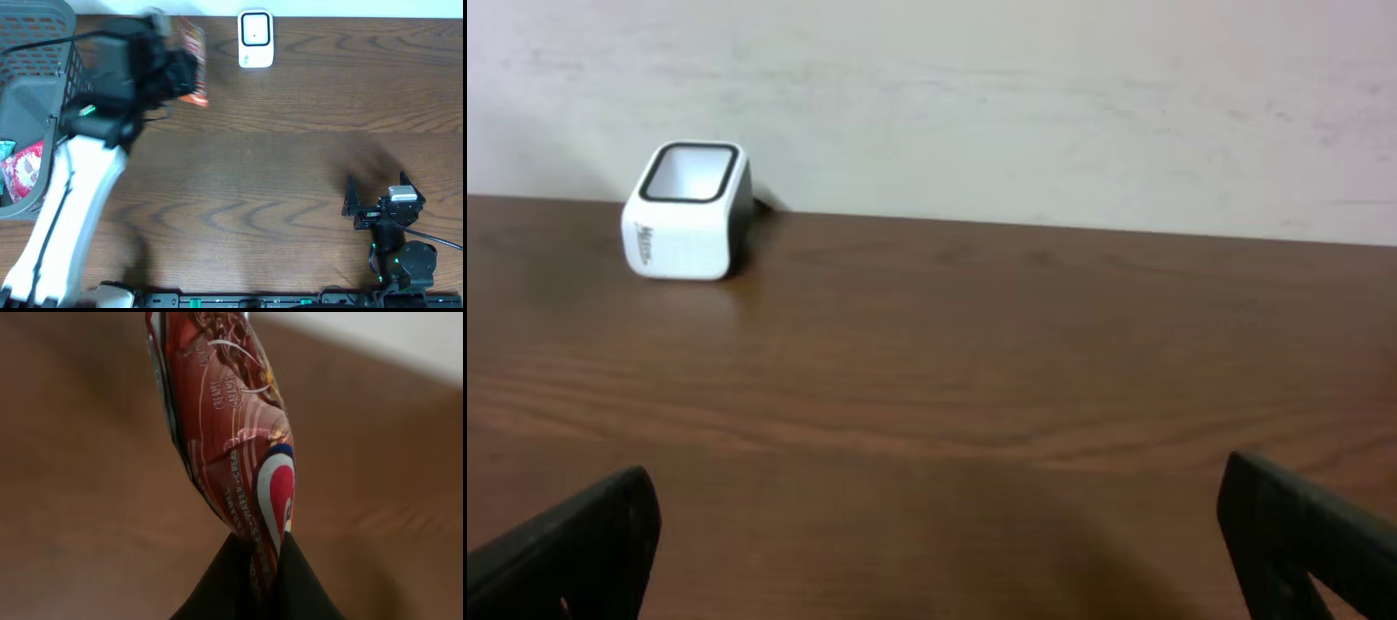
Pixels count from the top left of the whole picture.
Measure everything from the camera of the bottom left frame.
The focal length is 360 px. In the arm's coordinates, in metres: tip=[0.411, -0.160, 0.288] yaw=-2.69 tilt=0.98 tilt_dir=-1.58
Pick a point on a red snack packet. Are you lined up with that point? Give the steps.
Red snack packet: at (225, 411)
Spot straight below the gripper: (70, 559)
Gap right in the picture ≈ -0.019 m (as if seen from straight overhead; perspective puts the point's pixel right of the landing spot)
Gap up in the picture ≈ 0.029 m
Picture right, in the arm's axes = (cos(yaw), sin(yaw)) = (cos(-2.69), sin(-2.69)) = (-0.900, -0.436)
Picture up, in the arm's axes = (-sin(yaw), cos(yaw)) = (0.436, -0.900)
Move = gap right × picture right + gap up × picture up = -0.019 × (-0.900, -0.436) + 0.029 × (0.436, -0.900) = (0.030, -0.018) m
Target = tip + move = (0.411, -0.160) + (0.030, -0.018) = (0.441, -0.178) m
Length of the move = √(0.030² + (-0.018)²) = 0.035 m
Lined up (within 0.02 m)? 0.035 ≥ 0.02, so no
